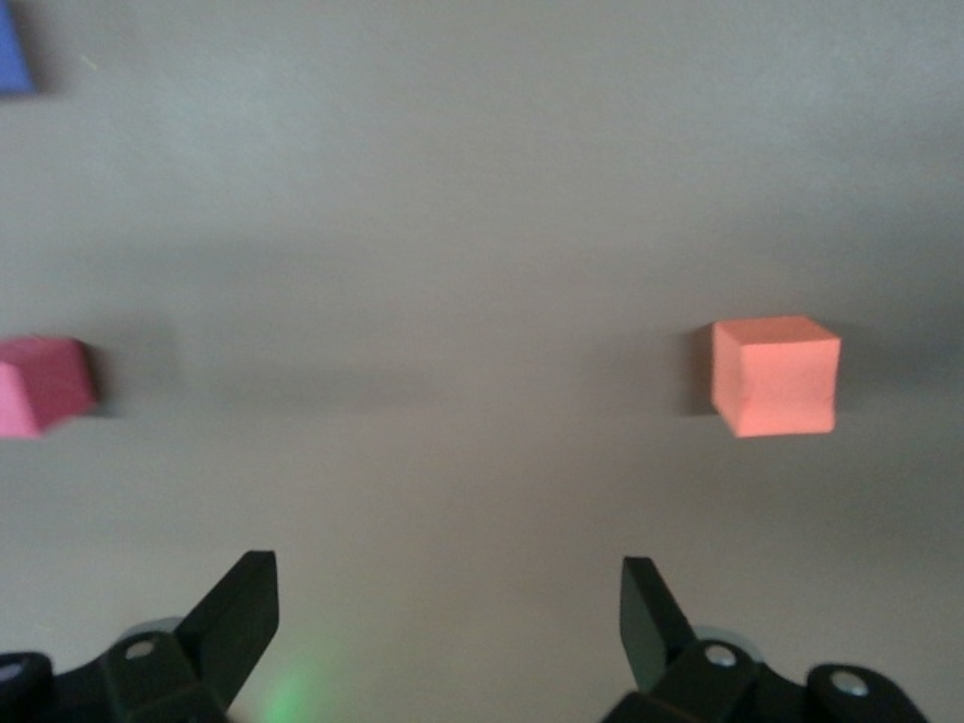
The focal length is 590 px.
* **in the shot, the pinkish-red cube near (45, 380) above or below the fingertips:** Above
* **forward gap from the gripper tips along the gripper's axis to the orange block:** 19.6 cm
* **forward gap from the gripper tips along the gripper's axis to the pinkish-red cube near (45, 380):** 27.3 cm
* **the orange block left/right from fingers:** 18.6 cm to the right
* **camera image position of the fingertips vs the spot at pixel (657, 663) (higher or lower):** Higher
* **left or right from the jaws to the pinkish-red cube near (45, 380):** Left
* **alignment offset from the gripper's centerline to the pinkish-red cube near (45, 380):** 32.1 cm to the left, 2.9 cm up
